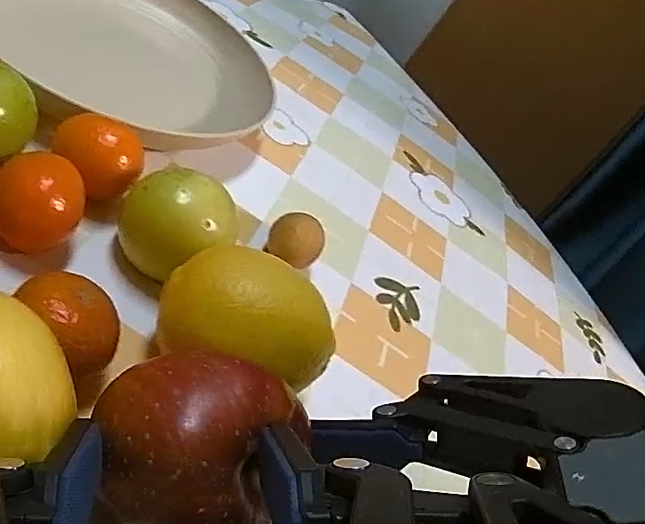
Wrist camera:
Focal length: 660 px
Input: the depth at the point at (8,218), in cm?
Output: 21.3 cm
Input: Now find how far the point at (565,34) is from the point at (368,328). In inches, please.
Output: 28.7 in
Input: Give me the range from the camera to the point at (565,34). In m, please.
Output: 0.869 m
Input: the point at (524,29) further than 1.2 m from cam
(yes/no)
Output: no
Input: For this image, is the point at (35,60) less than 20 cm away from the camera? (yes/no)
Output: no
